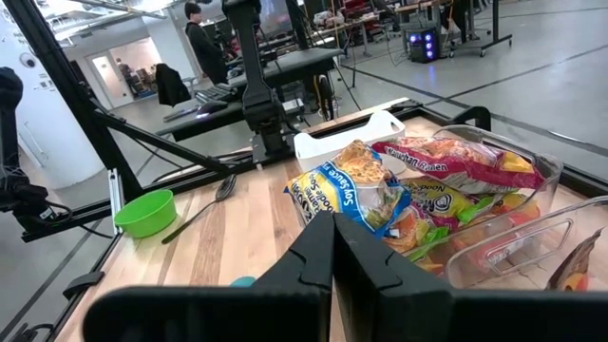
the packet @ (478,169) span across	4.5 cm
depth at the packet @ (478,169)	28.0 cm
